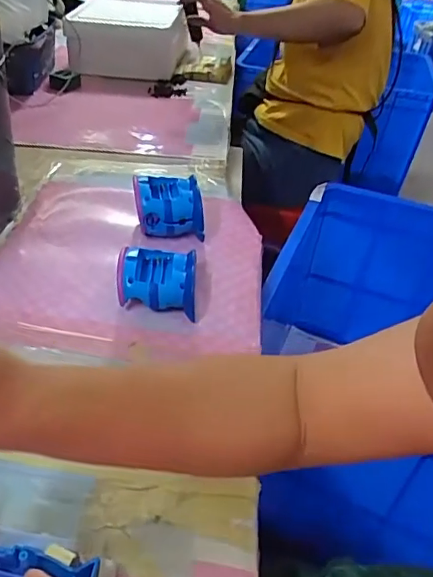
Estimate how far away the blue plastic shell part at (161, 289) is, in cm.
54.9
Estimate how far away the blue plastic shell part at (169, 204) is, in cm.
65.3
